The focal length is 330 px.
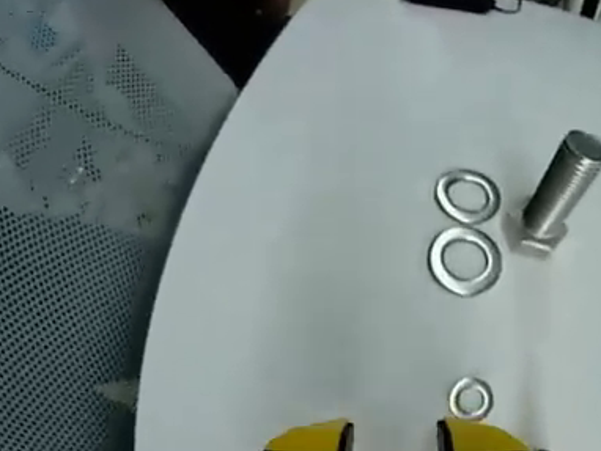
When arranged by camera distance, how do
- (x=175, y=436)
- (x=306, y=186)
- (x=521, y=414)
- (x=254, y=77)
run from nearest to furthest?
1. (x=521, y=414)
2. (x=175, y=436)
3. (x=306, y=186)
4. (x=254, y=77)

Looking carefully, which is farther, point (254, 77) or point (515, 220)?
point (254, 77)

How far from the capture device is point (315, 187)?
18.8cm

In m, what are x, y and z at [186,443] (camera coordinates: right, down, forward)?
(-0.062, 0.100, 0.130)

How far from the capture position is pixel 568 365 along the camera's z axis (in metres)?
0.102

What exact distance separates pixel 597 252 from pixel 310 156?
0.576 feet

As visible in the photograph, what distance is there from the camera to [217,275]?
173mm

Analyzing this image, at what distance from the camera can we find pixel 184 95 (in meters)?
0.237

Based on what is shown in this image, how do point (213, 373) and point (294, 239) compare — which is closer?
point (213, 373)

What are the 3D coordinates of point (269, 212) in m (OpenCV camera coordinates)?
(-0.017, -0.007, 0.186)

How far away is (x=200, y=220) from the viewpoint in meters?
0.198

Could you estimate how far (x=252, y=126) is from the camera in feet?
0.770

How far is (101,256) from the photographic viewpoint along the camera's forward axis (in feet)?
0.592

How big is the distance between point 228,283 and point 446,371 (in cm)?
11.4

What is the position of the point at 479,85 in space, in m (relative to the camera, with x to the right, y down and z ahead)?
(0.126, -0.112, 0.211)

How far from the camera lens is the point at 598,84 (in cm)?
19.5

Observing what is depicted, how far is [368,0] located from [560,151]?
0.355 metres

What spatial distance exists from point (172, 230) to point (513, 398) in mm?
227

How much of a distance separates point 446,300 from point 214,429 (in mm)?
124

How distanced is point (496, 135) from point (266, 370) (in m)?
0.190

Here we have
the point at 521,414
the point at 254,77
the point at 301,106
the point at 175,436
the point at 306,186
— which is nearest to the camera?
the point at 521,414

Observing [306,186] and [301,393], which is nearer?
[301,393]

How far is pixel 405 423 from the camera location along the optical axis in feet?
0.368
